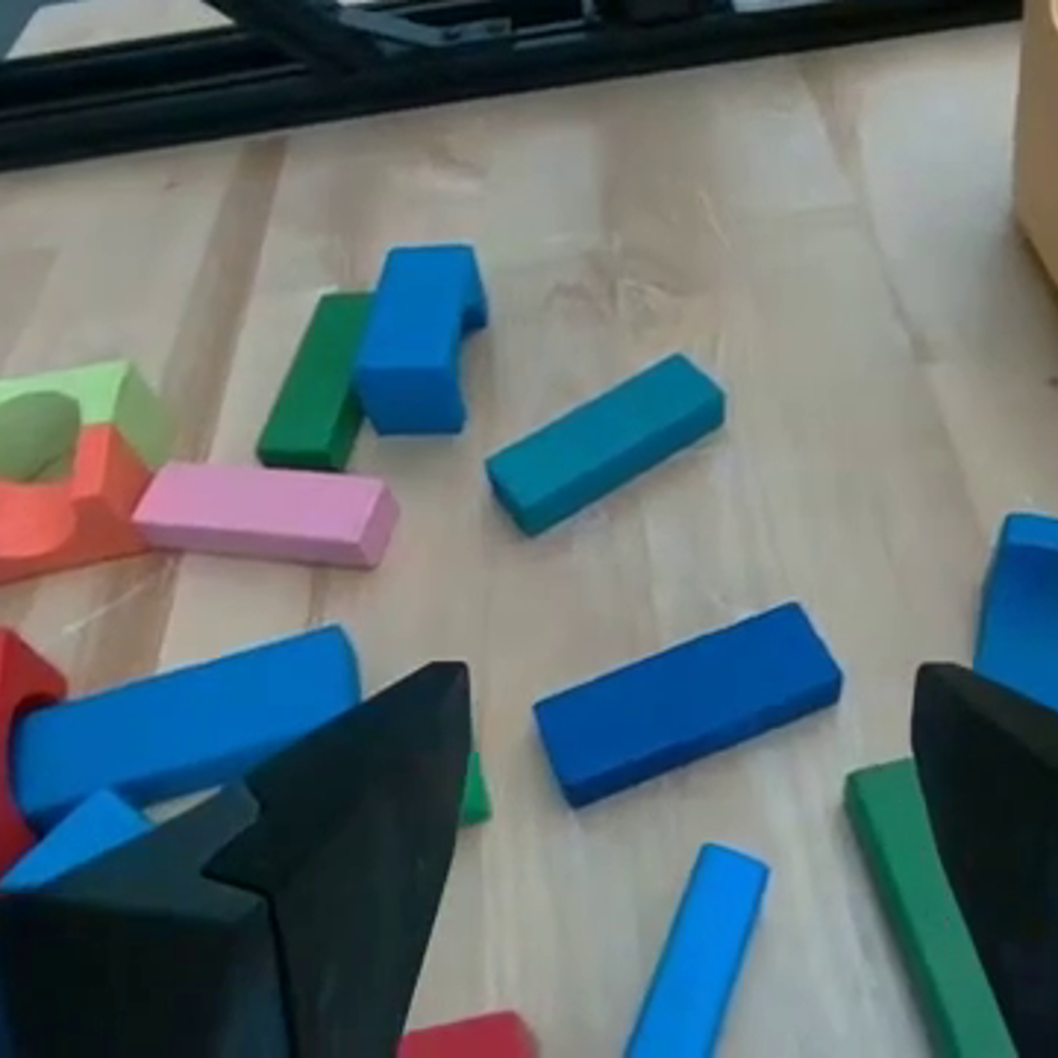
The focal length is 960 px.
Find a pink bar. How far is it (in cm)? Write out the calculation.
Pixel: (298, 515)
Endpoints: (140, 503), (392, 524)
Size in the image = √((392 − 140)² + (524 − 503)²) = 253 px
Actual size ≈ 7.8 cm
Distance from the camera = focal length × actual size ÷ size in the image = 960 × 7.8 ÷ 253 = 29.6 cm
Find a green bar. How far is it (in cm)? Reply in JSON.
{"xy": [312, 427], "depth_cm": 29.5}
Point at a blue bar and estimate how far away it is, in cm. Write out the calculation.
Pixel: (703, 953)
Endpoints: (665, 948), (737, 973)
Size in the image = √((737 − 665)² + (973 − 948)²) = 76 px
Actual size ≈ 1.4 cm
Distance from the camera = focal length × actual size ÷ size in the image = 960 × 1.4 ÷ 76 = 17.7 cm
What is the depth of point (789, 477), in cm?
28.2
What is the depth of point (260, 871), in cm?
6.1
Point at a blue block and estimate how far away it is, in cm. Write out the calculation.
Pixel: (730, 686)
Endpoints: (551, 757), (823, 647)
Size in the image = √((823 − 551)² + (757 − 647)²) = 293 px
Actual size ≈ 7.0 cm
Distance from the camera = focal length × actual size ÷ size in the image = 960 × 7.0 ÷ 293 = 22.9 cm
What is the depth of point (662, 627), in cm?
25.6
